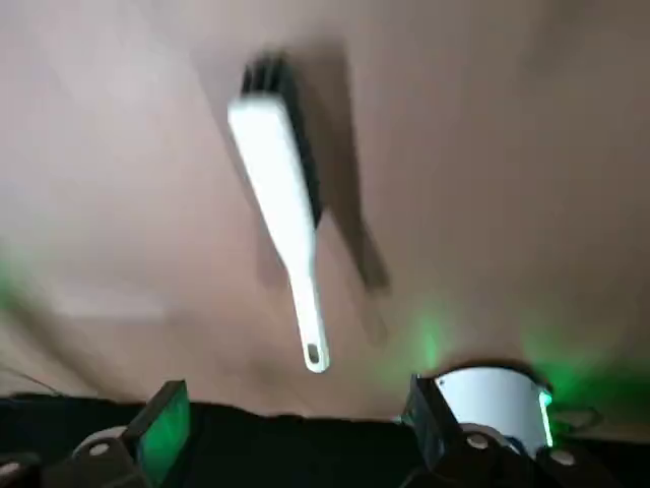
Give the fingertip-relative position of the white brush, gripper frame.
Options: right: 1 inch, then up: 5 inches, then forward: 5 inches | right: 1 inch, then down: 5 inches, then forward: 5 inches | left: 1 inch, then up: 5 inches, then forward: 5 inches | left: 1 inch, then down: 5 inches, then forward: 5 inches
left: 1 inch, then up: 5 inches, then forward: 5 inches
